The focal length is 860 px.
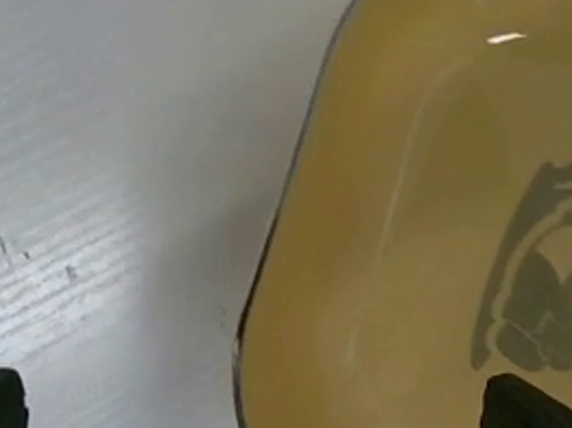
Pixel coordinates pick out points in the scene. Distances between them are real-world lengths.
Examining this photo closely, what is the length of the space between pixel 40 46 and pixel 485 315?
0.12 metres

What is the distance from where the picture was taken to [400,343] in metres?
0.20

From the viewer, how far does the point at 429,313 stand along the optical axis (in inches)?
7.78

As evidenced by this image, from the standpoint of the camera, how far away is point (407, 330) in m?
0.20

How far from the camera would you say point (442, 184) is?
194 mm

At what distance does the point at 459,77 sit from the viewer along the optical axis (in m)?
0.19

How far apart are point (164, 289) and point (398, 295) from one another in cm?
5.5

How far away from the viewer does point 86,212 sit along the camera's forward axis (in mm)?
200

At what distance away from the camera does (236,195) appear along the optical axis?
199mm

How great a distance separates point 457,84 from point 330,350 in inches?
2.57

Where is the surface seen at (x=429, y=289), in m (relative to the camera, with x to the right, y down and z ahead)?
(0.033, 0.018, 0.197)

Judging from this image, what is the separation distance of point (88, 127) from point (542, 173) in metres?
0.10

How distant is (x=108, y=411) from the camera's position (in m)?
0.20

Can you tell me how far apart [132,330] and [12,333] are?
29 millimetres

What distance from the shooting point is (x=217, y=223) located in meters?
0.20

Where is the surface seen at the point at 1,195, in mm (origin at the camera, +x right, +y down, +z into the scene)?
(-66, -4, 200)

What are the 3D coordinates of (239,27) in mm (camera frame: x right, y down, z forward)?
(-11, -41, 196)
